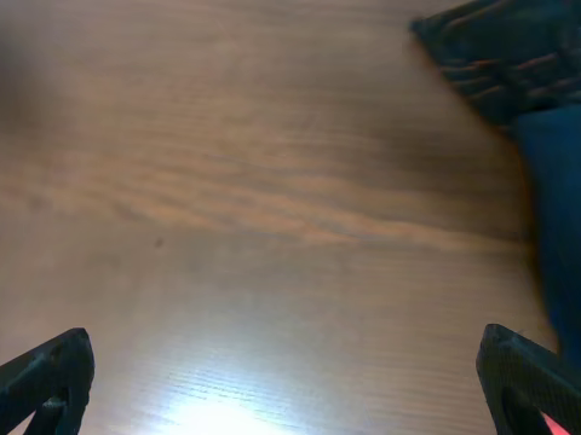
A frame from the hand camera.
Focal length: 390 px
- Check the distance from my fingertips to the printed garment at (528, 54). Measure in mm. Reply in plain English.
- Measured at the fingertips, my distance to the printed garment at (528, 54) is 338 mm.
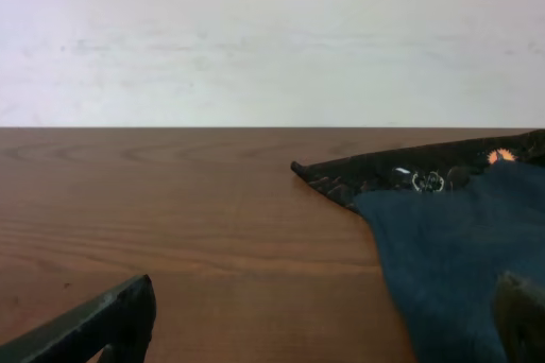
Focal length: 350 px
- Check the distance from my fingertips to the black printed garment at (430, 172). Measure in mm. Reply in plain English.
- Measured at the fingertips, my distance to the black printed garment is 392 mm.
